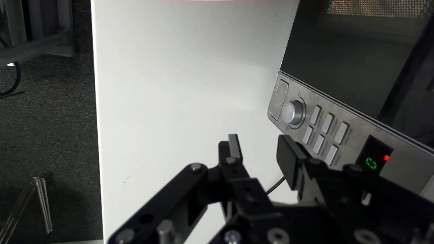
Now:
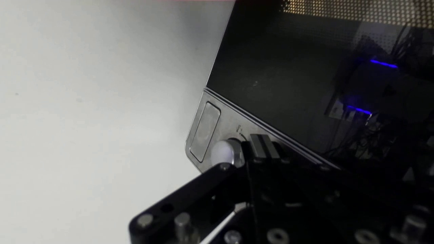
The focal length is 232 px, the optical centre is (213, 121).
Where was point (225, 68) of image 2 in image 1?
[292, 55]
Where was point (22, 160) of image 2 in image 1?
[180, 116]
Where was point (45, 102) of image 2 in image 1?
[191, 84]
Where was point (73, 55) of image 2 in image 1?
[203, 59]
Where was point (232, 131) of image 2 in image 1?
[295, 96]
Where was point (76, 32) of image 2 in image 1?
[205, 46]
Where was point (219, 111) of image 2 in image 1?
[287, 84]
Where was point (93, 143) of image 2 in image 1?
[212, 108]
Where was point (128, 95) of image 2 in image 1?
[231, 78]
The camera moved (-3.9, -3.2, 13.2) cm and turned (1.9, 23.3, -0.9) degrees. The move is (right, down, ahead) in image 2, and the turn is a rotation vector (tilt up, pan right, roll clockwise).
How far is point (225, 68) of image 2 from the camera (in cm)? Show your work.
Match in image 1: (292, 55)
Lens distortion: small
Corrected for the turn = (292, 55) rotated by (-1.9, -23.3, 0.9) degrees = (195, 67)
Disparity in x = 195 - 225 = -30 px
Pixels from centre = 195 - 213 = -18 px
Depth = (focal length · move right - pixels from centre · move ahead) / disparity = (232 · (-3.9) - (-18) · 13.2) / (-30) = (-904.8 - (-237.6)) / (-30) = -667.2 / (-30) = 22.2 cm
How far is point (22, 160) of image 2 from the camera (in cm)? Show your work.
Match in image 1: (180, 116)
Lens distortion: small
Corrected for the turn = (180, 116) rotated by (-1.9, -23.3, 0.9) degrees = (71, 122)
Disparity in x = 71 - 22 = 49 px
Pixels from centre = 71 - 213 = -142 px
Depth = (focal length · move right - pixels from centre · move ahead) / disparity = (232 · (-3.9) - (-142) · 13.2) / 49 = (-904.8 - (-1874.4)) / 49 = 969.6 / 49 = 19.8 cm
